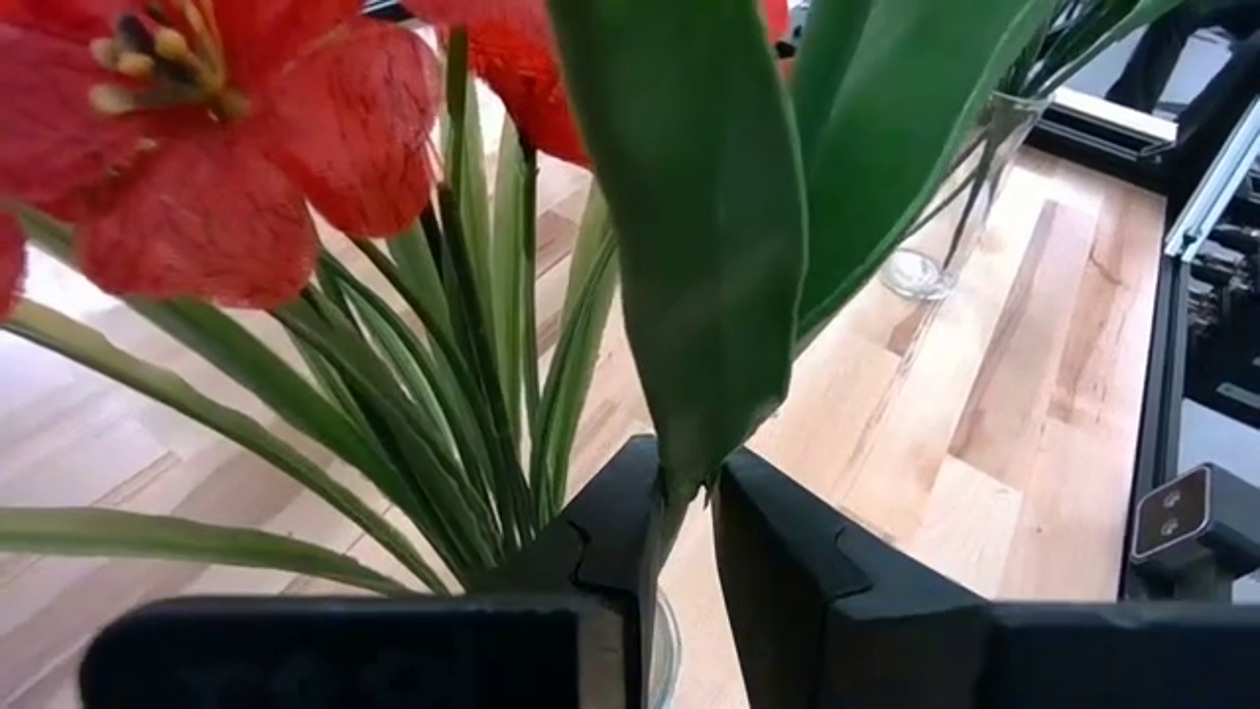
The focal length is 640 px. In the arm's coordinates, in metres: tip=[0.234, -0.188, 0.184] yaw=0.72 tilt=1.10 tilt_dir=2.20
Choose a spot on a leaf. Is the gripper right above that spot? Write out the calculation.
Leaf: at (676, 91)
Spot straight below the gripper: (693, 470)
Gap right in the picture ≈ -0.017 m
Gap up in the picture ≈ -0.003 m
Picture right, in the arm's axes = (cos(yaw), sin(yaw)) = (cos(0.72), sin(0.72)) = (0.752, 0.659)
Picture up, in the arm's axes = (-sin(yaw), cos(yaw)) = (-0.659, 0.752)
Move = gap right * picture right + gap up * picture up = -0.017 * (0.752, 0.659) + (-0.003) * (-0.659, 0.752) = (-0.011, -0.013) m
Target = tip + move = (0.234, -0.188) + (-0.011, -0.013) = (0.223, -0.201) m
Length of the move = sqrt((-0.011)^2 + (-0.013)^2) = 0.017 m
Lined up (within 0.02 m)? 0.017 < 0.02, so yes
